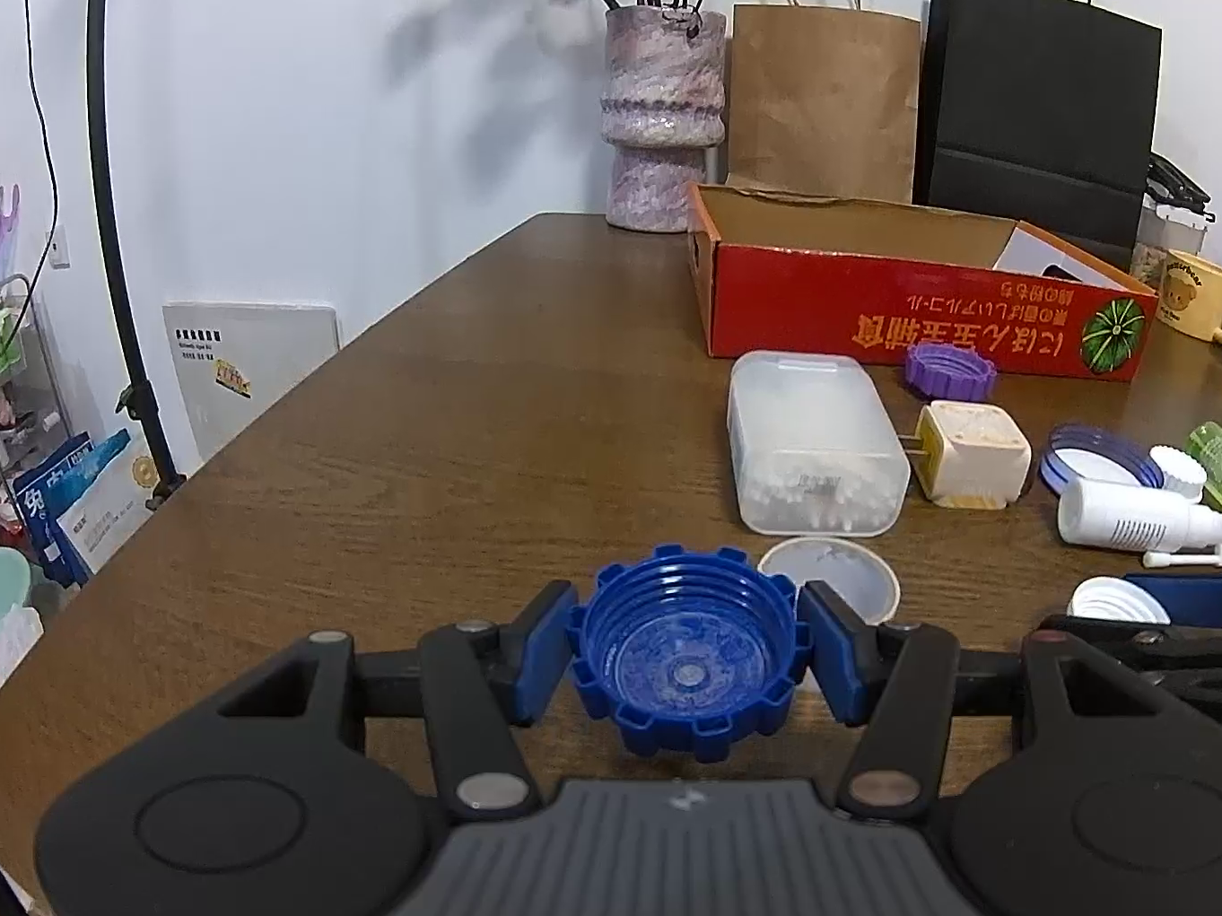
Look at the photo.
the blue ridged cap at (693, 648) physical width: 0.049 metres
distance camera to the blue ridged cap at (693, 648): 0.144 metres
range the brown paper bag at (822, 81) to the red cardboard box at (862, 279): 0.386 metres
